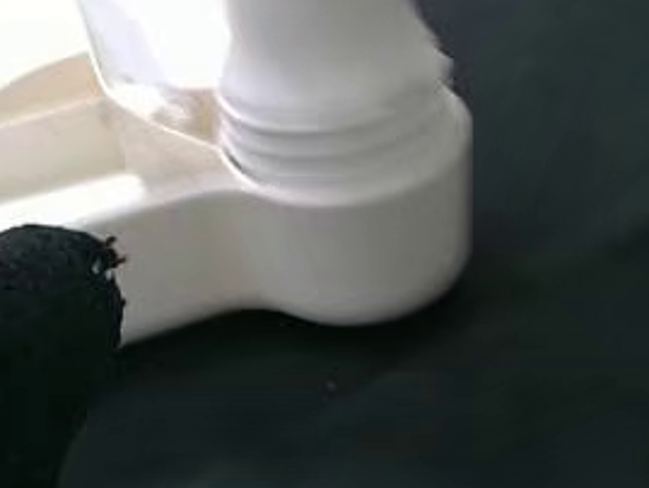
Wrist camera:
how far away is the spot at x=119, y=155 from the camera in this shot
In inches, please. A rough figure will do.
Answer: 9 inches
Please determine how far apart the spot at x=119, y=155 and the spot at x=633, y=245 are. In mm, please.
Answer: 120 millimetres
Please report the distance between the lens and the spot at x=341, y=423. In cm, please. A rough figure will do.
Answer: 20 centimetres
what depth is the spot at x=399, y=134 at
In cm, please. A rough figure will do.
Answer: 20 centimetres
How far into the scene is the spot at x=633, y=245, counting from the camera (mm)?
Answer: 232 millimetres
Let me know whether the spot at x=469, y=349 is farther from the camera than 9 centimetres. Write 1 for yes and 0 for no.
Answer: 1
